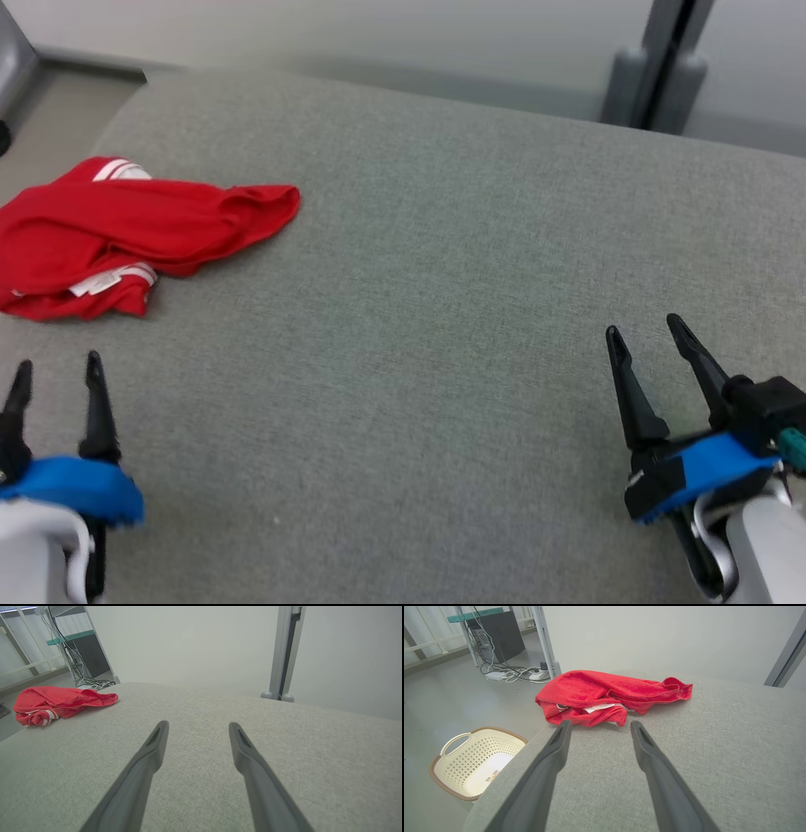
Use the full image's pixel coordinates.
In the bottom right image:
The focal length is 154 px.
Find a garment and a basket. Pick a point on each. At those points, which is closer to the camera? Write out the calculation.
Garment: pixel (607, 695), depth ≈ 25.7 cm
Basket: pixel (471, 760), depth ≈ 60.2 cm
Comparison: 25.7 < 60.2
Closer: garment
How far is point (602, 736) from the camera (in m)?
0.236
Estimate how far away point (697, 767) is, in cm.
17.9
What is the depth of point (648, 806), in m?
0.155
